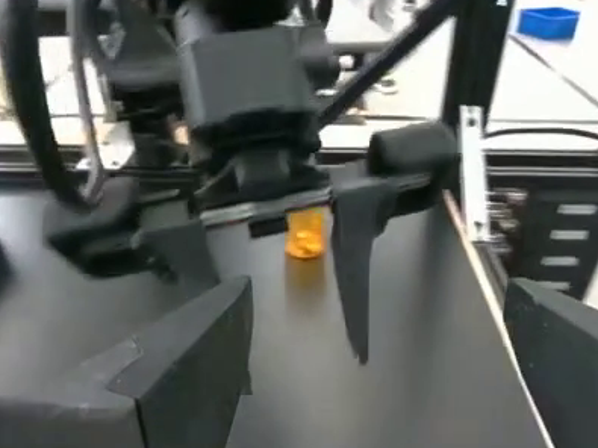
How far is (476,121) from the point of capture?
1.713 feet

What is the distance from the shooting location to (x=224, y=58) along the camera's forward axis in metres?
0.18

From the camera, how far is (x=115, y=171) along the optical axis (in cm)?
59.4

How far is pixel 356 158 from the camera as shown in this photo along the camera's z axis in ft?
2.02

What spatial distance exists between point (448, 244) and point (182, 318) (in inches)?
17.49

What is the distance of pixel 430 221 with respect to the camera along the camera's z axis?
1.726 ft

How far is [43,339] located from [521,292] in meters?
0.40

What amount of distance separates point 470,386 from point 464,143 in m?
0.27

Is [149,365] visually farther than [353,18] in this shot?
No

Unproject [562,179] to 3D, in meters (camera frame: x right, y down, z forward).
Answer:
(0.319, -0.054, 0.567)

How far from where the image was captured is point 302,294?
17.25 inches

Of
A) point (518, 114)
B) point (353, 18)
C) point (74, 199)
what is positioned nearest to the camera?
point (74, 199)

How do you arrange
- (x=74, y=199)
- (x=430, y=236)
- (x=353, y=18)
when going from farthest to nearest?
(x=353, y=18) → (x=430, y=236) → (x=74, y=199)

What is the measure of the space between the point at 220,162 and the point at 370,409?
21.5cm

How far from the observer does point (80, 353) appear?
15.28 inches

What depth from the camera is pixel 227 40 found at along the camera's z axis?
18.3 cm

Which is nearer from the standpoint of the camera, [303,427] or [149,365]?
[149,365]

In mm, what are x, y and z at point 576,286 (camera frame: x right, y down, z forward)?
(383, 87, 647)

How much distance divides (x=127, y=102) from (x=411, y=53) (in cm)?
31.0

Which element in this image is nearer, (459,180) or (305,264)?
(305,264)

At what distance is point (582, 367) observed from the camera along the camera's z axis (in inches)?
2.95

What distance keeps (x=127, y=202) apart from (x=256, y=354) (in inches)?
8.10

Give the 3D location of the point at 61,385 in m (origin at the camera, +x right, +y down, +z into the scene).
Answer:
(-0.029, 0.020, 0.064)
